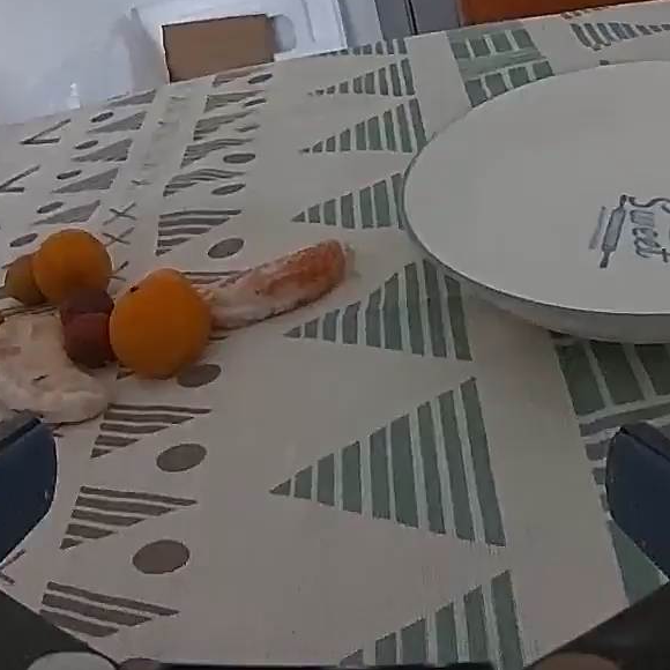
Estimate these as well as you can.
**in this photo, which way does the white plate @ x=632, y=200 have to slide to end up at the small orange fruit @ x=157, y=325: right or left?
1. right
2. left**
2.

**For grasp planning: is the width of the small orange fruit @ x=157, y=325 less than 1 inch?
1. Yes
2. No**
2.

**Ignoring horizontal offset, is the white plate @ x=632, y=200 down or up from the small orange fruit @ x=157, y=325 in the frame?
1. up
2. down**
1.

